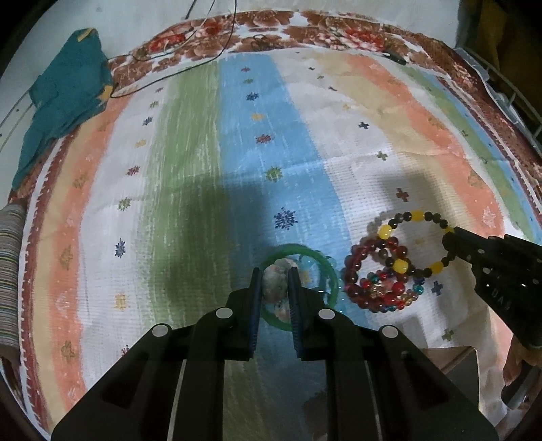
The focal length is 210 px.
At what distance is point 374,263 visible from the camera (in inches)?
7.19

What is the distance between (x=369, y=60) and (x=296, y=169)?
18.87 inches

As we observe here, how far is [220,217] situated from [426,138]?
0.342 meters

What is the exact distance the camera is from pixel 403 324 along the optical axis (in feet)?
0.513

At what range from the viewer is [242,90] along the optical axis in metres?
0.307

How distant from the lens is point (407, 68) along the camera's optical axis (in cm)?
40.6

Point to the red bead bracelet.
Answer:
[356, 271]

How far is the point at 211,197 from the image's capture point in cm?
21.7

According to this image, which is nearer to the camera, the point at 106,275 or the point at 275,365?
the point at 275,365

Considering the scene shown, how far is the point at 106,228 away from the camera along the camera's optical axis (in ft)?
0.647

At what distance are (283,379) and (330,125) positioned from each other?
0.303 meters

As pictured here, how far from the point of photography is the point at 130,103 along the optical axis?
32.3 centimetres

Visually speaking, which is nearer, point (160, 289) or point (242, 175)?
point (160, 289)

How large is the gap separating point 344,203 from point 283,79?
0.278 meters

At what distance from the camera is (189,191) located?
22.1cm

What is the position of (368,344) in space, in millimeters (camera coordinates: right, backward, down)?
(35, -62, 45)

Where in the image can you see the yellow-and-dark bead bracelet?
(400, 234)

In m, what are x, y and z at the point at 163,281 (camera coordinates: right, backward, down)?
(-0.107, -0.175, 0.056)
